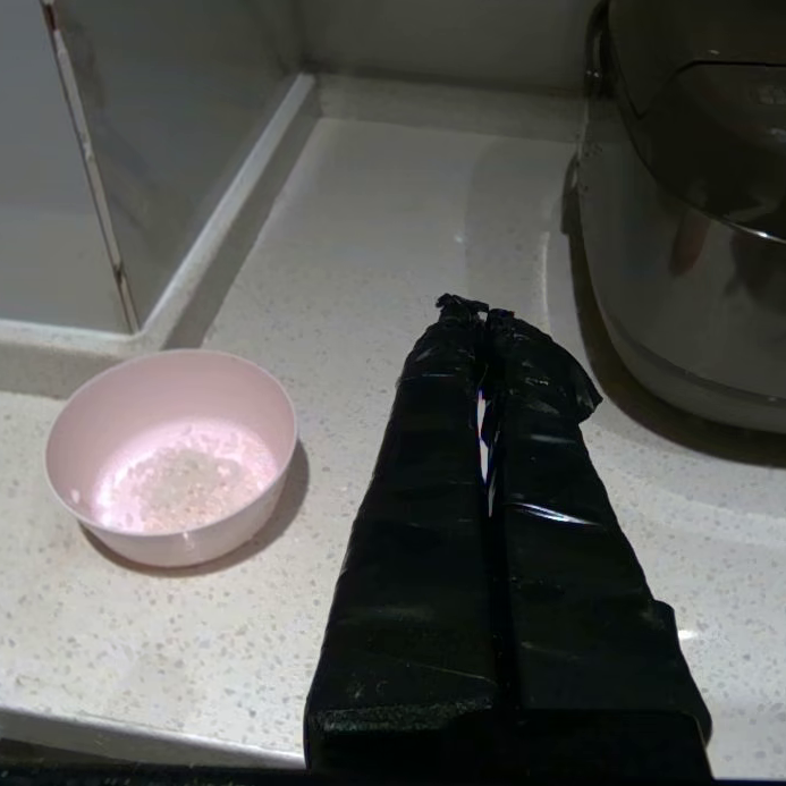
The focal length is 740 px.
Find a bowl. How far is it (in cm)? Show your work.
Pixel: (172, 432)
Edge pixels: (132, 560), (202, 350)
Size in the image = √((202 - 132)² + (560 - 350)²) = 221 px
Real size ≈ 11.7 cm
Depth = focal length × real size / size in the image = 740 × 11.7 / 221 = 39.2 cm
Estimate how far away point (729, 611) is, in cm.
37.0
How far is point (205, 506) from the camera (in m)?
0.394
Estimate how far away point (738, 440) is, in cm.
44.7
